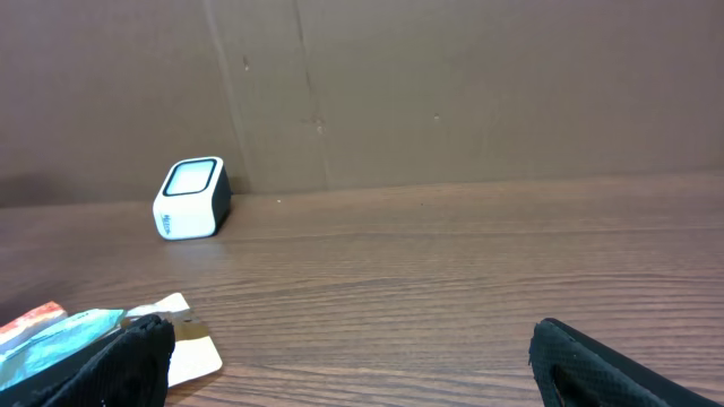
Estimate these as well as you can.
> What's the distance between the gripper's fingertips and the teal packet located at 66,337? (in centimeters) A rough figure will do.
34
